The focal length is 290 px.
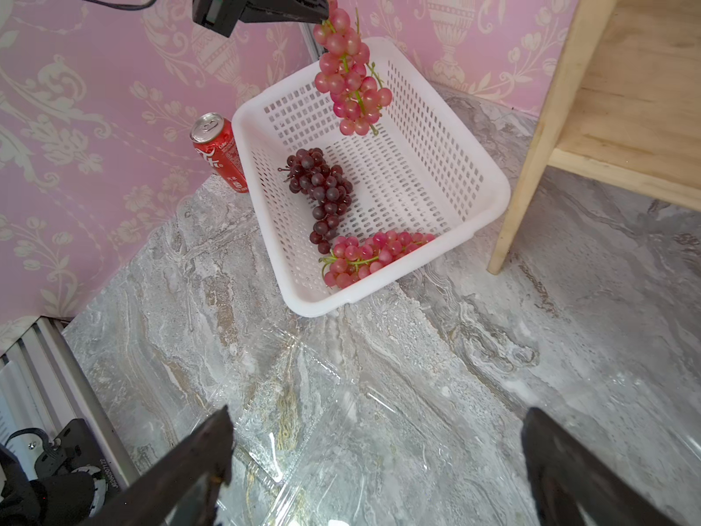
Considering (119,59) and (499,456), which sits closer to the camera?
(499,456)

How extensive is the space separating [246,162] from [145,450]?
1.227ft

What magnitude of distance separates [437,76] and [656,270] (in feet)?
1.45

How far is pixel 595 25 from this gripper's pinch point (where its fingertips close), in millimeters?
177

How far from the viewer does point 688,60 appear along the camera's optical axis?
0.573 ft

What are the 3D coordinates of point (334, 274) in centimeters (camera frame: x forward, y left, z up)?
(38.7, 1.9, -1.3)

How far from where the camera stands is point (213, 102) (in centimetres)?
57.7

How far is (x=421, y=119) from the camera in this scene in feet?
1.33

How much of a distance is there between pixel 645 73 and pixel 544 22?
0.26 m

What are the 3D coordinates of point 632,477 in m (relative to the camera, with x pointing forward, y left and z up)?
(0.264, -0.268, -0.190)

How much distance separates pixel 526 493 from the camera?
0.28 m

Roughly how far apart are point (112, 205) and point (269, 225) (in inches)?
14.69

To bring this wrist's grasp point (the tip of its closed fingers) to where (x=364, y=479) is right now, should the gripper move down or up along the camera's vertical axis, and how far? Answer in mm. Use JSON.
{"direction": "down", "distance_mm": 171}

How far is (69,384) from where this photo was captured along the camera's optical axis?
0.48 m

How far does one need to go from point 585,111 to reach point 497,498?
1.081 feet

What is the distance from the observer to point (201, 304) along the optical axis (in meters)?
0.47

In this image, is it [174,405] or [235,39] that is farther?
[235,39]

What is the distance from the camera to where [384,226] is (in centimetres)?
43.0

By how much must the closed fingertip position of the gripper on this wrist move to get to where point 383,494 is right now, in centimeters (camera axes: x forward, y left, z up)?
(22.1, -2.8, -18.0)

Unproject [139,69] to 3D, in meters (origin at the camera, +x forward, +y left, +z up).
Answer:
(0.477, 0.324, 0.280)

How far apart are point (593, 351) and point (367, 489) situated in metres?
0.28

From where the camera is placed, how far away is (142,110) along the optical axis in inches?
19.93

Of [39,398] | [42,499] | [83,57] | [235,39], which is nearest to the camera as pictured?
[42,499]

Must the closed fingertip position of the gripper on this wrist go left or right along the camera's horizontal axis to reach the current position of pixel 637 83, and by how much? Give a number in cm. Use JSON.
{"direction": "right", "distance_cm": 18.1}

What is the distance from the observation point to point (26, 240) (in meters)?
0.49

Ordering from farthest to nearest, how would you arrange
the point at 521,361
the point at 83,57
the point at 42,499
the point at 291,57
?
the point at 291,57
the point at 83,57
the point at 42,499
the point at 521,361

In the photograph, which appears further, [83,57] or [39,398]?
[39,398]
